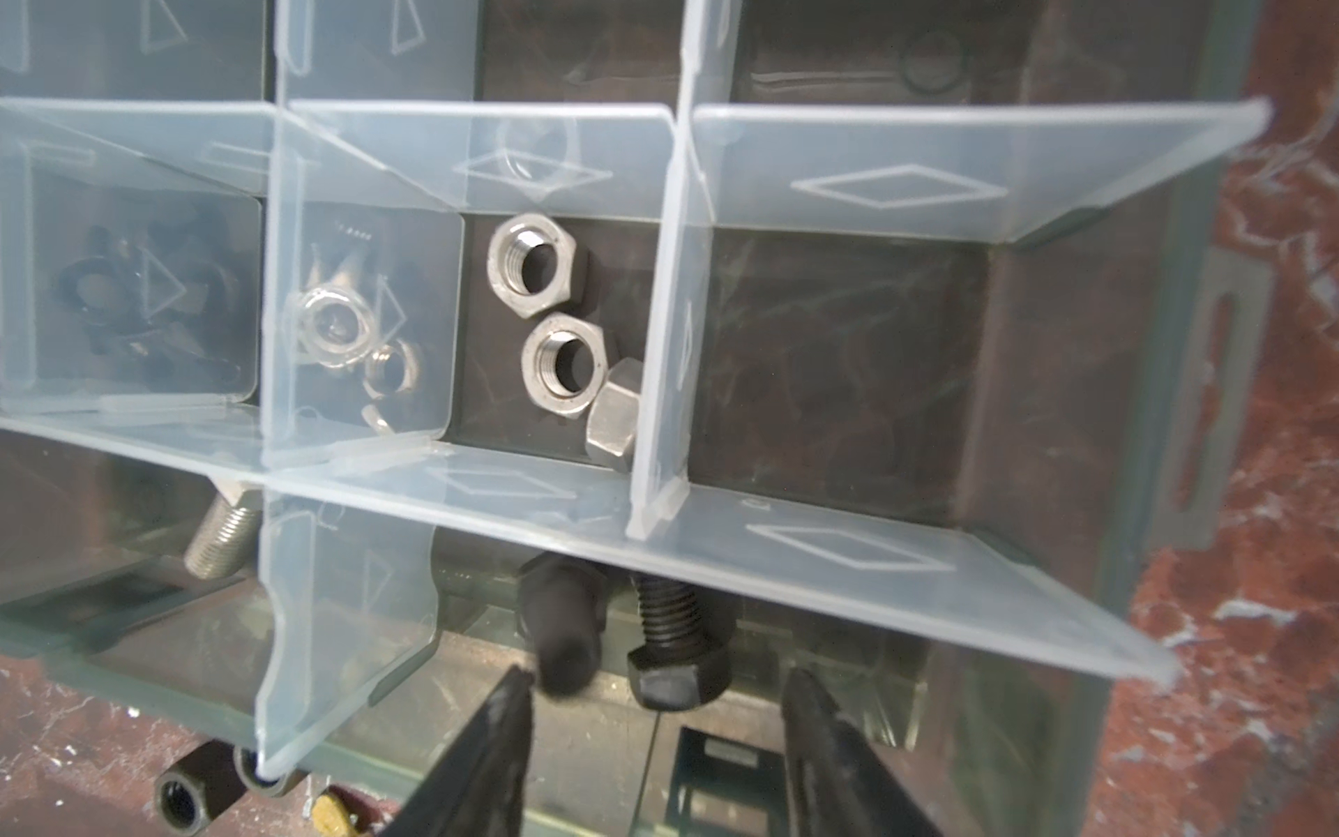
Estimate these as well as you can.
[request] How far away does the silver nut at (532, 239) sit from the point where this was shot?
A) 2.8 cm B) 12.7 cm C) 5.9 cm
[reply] B
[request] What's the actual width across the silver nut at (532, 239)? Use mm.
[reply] 26 mm
